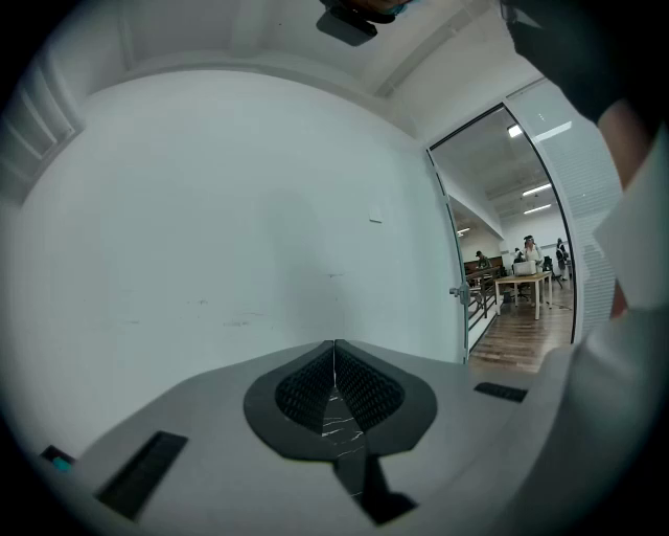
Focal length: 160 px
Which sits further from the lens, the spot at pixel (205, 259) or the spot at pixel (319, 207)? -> The spot at pixel (319, 207)
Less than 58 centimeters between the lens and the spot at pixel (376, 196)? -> No
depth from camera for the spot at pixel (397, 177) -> 98.3 centimeters
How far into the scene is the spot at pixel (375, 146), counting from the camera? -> 93.3 centimeters
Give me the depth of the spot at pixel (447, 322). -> 107.6 centimeters
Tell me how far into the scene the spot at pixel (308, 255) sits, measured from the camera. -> 62.0 centimeters
